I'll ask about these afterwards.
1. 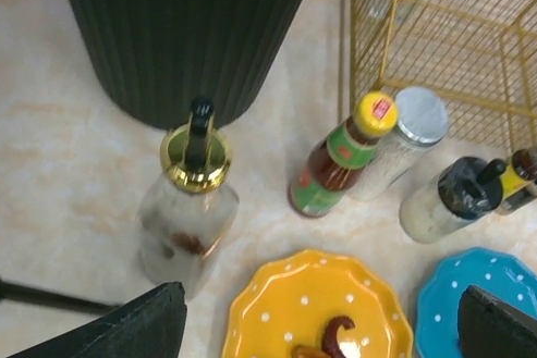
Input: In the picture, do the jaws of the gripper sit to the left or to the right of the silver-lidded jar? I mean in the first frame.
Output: Left.
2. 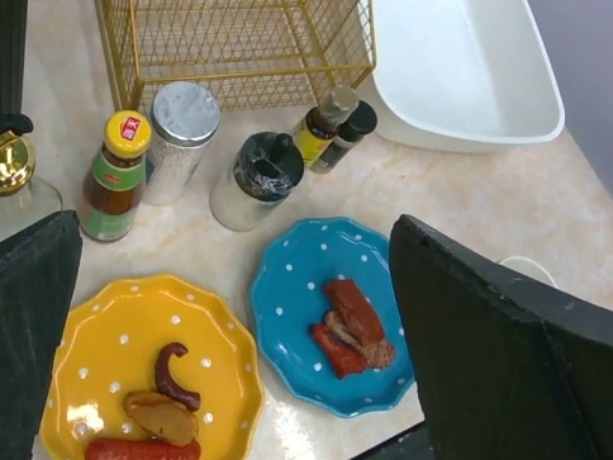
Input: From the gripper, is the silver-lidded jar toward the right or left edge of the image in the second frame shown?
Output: Left.
